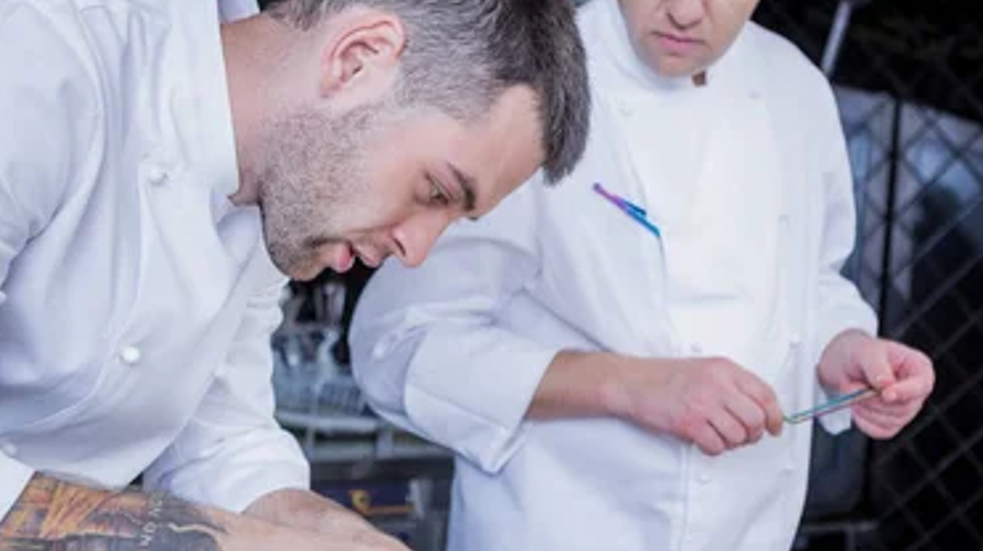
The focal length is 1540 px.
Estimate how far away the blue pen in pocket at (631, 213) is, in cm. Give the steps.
Opposite edges: (594, 183), (661, 232)
Actual size ≈ 11.0 cm
Apparent size = √((661 - 594)² + (232 - 183)²) = 83 px
Distance from the camera = focal length × actual size / apparent size = 1540 × 11.0 / 83 = 204.1 cm
